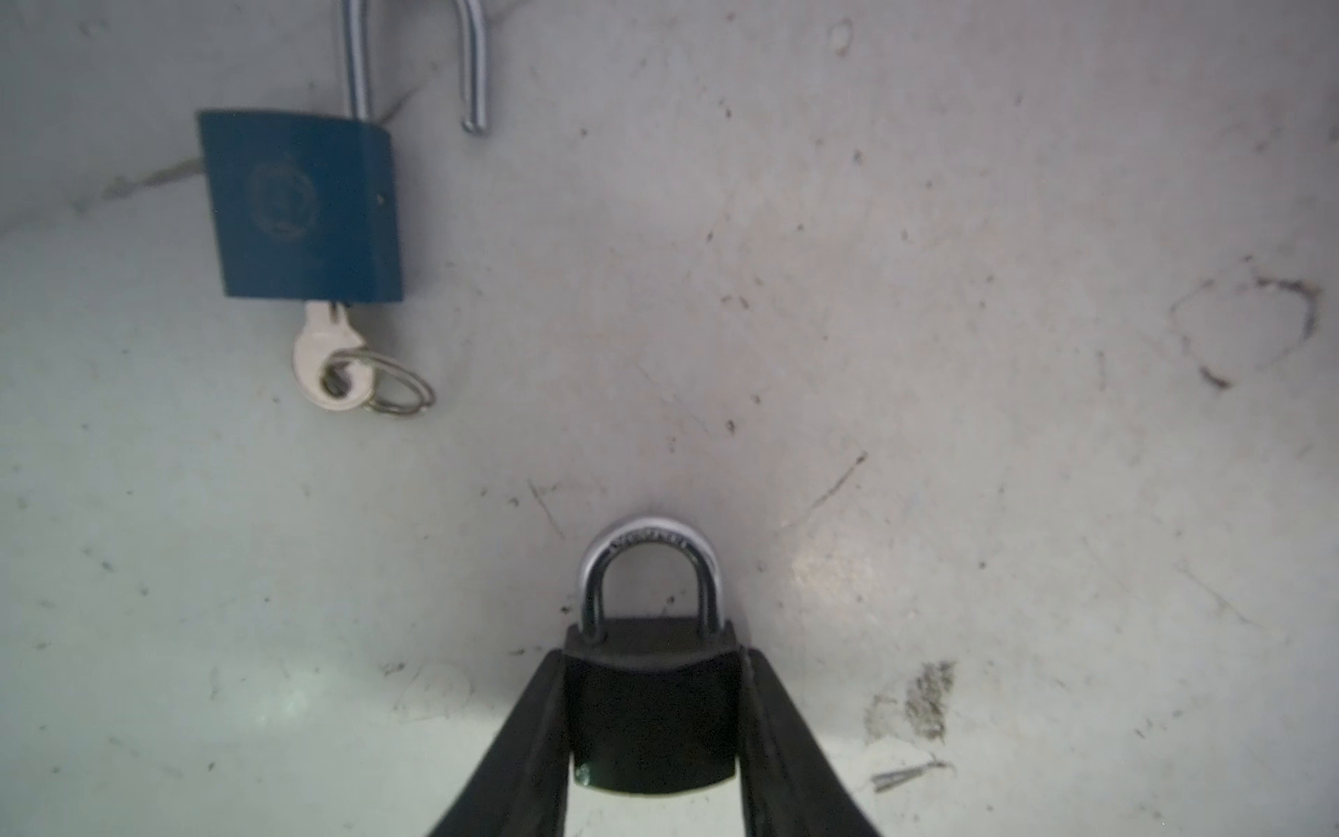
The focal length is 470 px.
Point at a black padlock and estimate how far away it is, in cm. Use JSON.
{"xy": [653, 672], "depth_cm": 8.1}
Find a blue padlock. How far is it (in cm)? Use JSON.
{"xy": [300, 172], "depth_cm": 6.7}
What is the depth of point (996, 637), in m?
0.095
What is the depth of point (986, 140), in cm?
7.4
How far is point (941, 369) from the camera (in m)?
0.082
